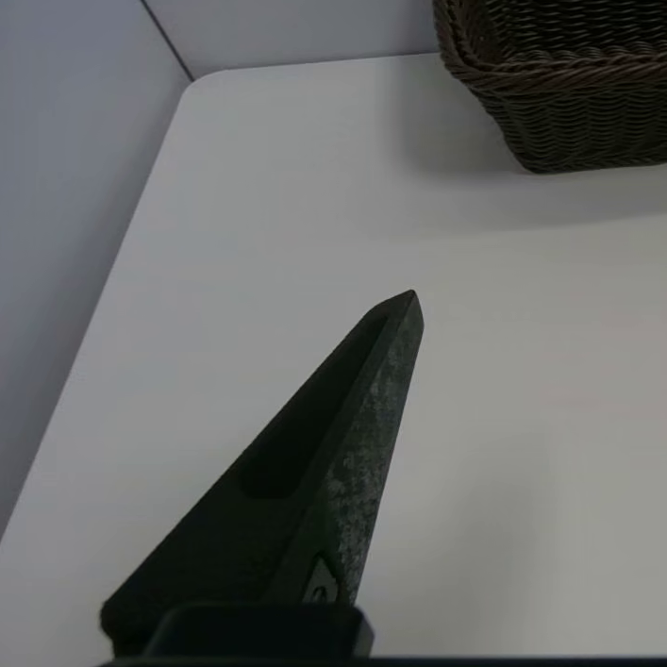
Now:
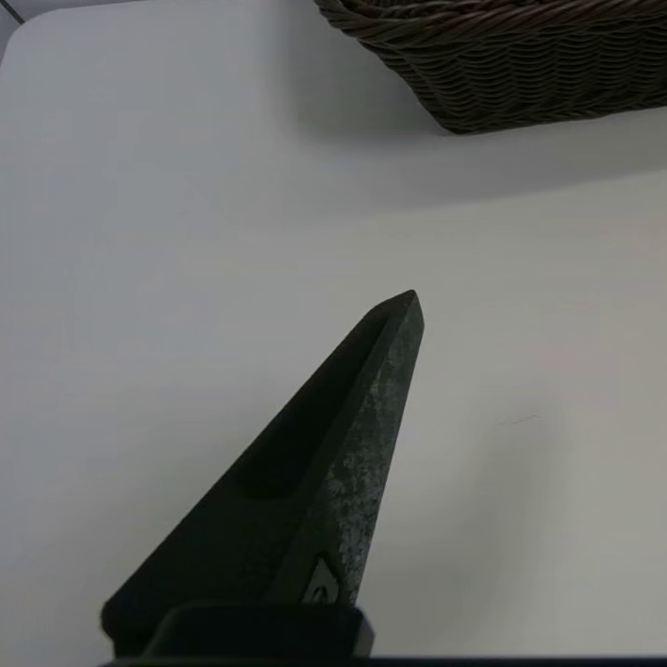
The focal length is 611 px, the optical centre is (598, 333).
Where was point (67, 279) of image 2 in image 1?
[212, 273]
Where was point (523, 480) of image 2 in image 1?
[580, 452]
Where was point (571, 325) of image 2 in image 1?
[626, 329]
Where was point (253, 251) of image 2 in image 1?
[362, 258]
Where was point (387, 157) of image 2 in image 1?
[475, 189]
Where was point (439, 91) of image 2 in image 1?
[526, 135]
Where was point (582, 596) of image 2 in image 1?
[628, 550]
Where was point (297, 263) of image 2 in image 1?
[398, 269]
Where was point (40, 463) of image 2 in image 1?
[184, 414]
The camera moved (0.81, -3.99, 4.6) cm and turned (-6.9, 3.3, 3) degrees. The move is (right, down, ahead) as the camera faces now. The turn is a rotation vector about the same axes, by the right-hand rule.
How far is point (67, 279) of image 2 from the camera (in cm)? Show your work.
In image 1: (212, 273)
Lens distortion: too large to triangulate
Depth by eye: about 30.4 cm
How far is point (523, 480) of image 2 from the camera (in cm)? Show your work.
In image 1: (580, 452)
Lens distortion: small
Without the rotation = (580, 452) rotated by (6.9, -3.3, -3) degrees = (549, 379)
Parallax in y = 379 - 480 = -101 px
Pixels from centre = 379 - 333 = 46 px
Depth = (focal length * move down - pixels from centre * move ahead) / parallax = (611 * (-3.99) - 46 * 4.6) / (-101) = (-2437.89 - 211.6) / (-101) = -2649.49 / (-101) = 26.2 cm
